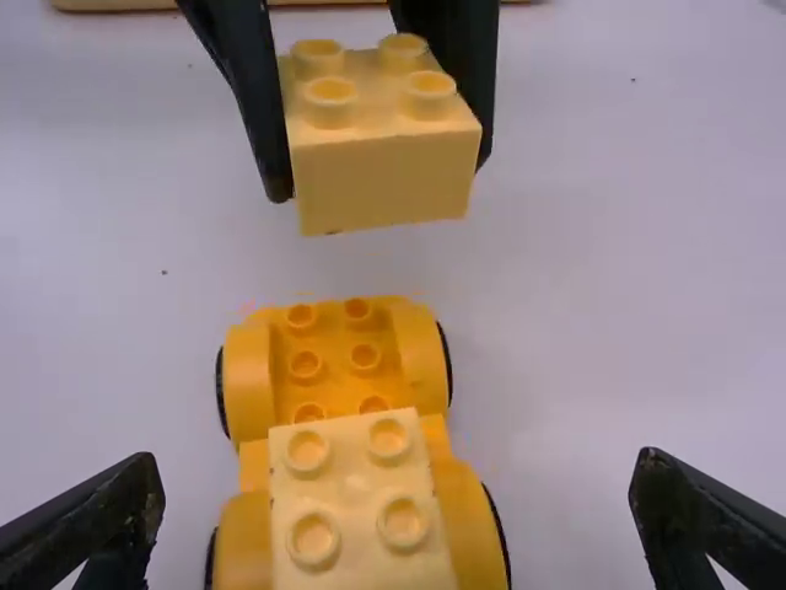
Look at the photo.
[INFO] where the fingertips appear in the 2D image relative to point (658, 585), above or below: above
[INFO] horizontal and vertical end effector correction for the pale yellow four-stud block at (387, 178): left by 0.2 centimetres, up by 5.6 centimetres
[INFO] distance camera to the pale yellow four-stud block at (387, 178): 7.9 centimetres
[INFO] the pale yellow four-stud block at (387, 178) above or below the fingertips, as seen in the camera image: above
